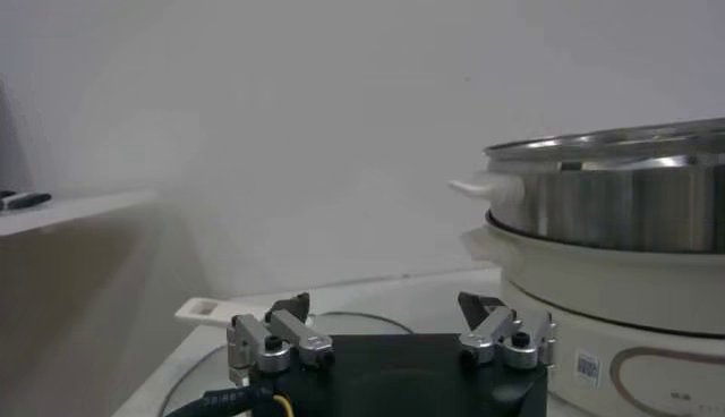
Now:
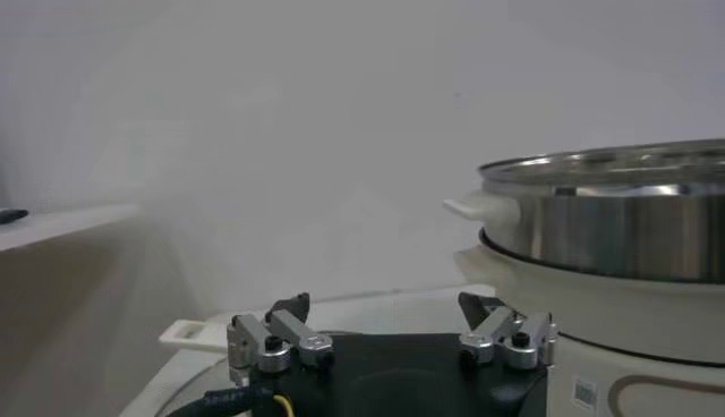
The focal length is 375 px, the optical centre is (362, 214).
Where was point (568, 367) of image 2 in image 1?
[570, 341]
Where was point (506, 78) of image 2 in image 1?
[518, 60]
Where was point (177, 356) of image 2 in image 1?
[195, 331]
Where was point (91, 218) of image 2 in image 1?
[109, 201]
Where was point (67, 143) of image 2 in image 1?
[85, 129]
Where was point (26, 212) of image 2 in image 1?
[49, 196]
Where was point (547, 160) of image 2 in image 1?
[556, 142]
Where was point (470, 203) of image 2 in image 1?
[475, 182]
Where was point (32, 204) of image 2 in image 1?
[53, 189]
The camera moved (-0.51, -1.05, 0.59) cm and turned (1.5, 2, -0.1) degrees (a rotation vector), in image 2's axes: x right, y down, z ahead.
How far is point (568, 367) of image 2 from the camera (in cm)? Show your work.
In image 1: (570, 341)
Lens distortion: small
Corrected for the turn = (570, 341) rotated by (-1.5, -2, 0.1) degrees = (555, 350)
Disparity in y = 350 - 367 = -17 px
Pixels from centre = 350 - 214 = 136 px
Depth = (focal length · move down - pixels from centre · move ahead) / disparity = (375 · (-1.05) - 136 · 0.59) / (-17) = (-393.75 - 80.24) / (-17) = -473.99 / (-17) = 27.9 cm
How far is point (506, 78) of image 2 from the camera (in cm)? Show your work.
In image 1: (518, 60)
Lens distortion: small
Corrected for the turn = (518, 60) rotated by (-1.5, -2, 0.1) degrees = (502, 74)
Disparity in x = 502 - 506 = -4 px, too small to triangulate
Depth by eye ≈ 61.5 cm
